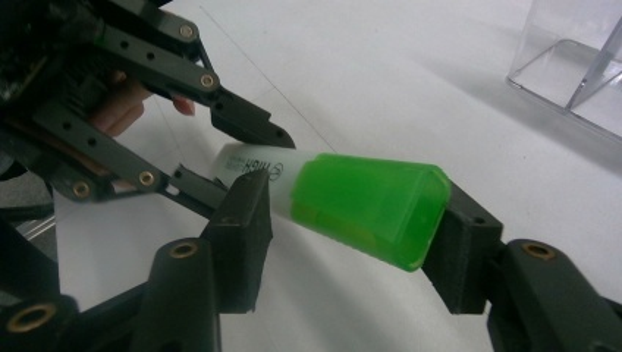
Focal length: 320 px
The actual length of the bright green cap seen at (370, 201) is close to 4 centimetres.
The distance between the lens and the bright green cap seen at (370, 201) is 8 centimetres.
